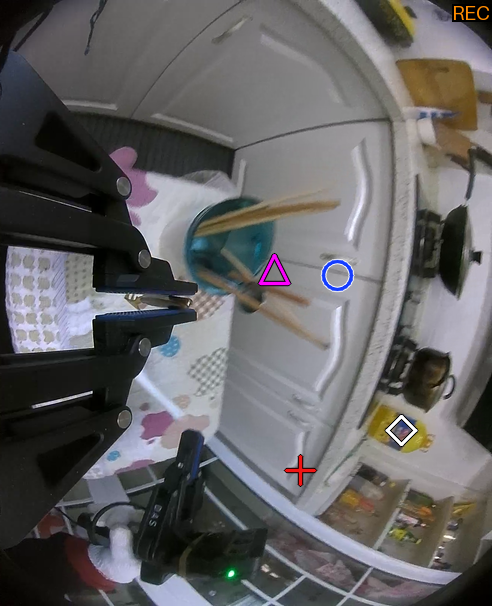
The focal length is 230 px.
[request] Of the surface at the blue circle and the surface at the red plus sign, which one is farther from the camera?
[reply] Farther: the surface at the red plus sign
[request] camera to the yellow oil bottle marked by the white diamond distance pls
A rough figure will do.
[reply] It's roughly 75 centimeters from the lens.
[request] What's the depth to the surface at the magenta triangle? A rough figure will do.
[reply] Roughly 75 centimeters from the viewpoint.
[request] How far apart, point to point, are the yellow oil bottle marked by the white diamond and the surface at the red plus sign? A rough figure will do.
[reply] 50 centimeters or so.
